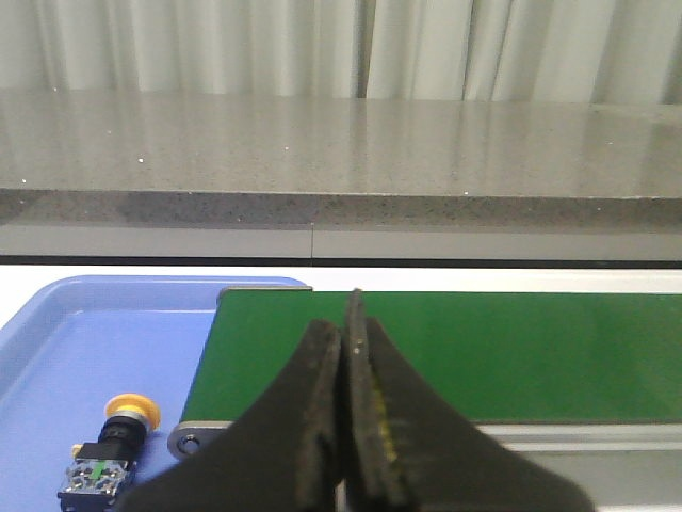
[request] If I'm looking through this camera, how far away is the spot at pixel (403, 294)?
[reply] That's 17.4 in.
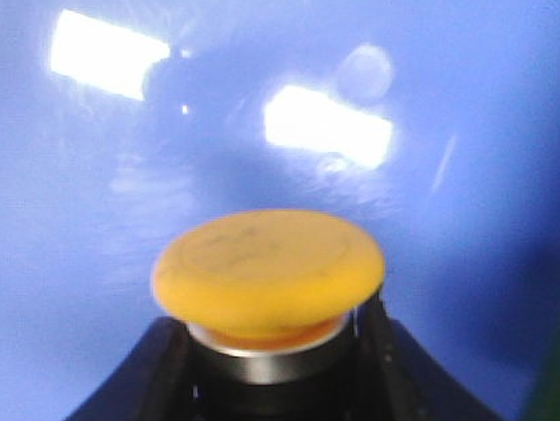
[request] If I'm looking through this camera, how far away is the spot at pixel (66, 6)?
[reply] That's 7.1 in.
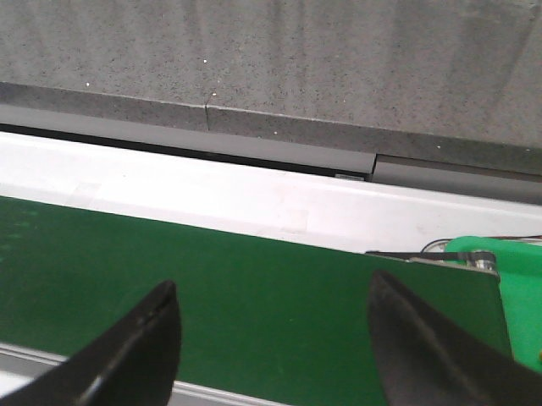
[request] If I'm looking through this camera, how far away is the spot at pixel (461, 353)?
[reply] That's 2.9 in.
